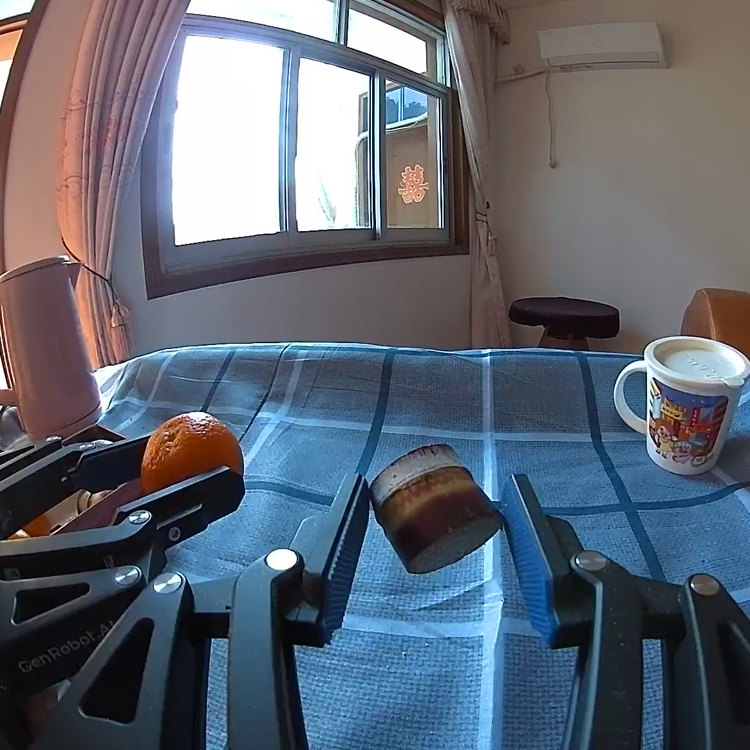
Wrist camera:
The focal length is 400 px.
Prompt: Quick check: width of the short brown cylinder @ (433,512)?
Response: about 0.030 metres

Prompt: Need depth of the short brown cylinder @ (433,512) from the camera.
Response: about 0.104 metres

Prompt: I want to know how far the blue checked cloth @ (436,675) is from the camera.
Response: about 0.143 metres

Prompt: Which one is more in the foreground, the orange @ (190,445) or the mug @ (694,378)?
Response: the orange

